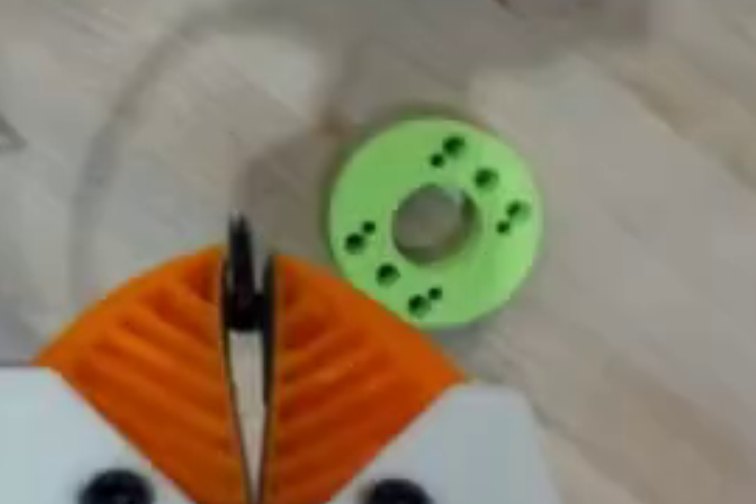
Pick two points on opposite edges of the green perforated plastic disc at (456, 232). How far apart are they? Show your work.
Physical size ≈ 9.0 cm
Edge pixels: (347, 159), (524, 277)
Size in the image = √((524 − 347)² + (277 − 159)²) = 213 px
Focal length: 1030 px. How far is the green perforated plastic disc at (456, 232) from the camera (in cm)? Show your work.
Depth = focal length × physical size / size in the image = 1030 × 9.0 / 213 = 43.5 cm
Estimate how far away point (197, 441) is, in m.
0.155
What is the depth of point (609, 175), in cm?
44.6
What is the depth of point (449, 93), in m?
0.441
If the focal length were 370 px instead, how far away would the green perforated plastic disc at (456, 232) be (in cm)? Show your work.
Depth = focal length × physical size / size in the image = 370 × 9.0 / 213 = 15.6 cm
